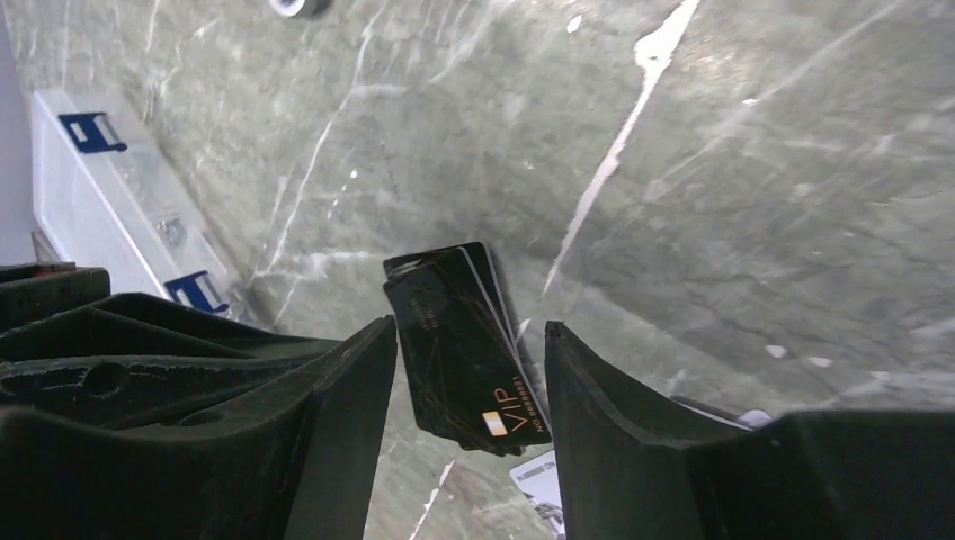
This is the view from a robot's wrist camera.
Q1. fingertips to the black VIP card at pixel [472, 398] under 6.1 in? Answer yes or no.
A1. yes

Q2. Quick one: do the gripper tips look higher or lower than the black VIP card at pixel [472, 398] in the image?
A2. higher

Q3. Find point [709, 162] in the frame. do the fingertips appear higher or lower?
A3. lower

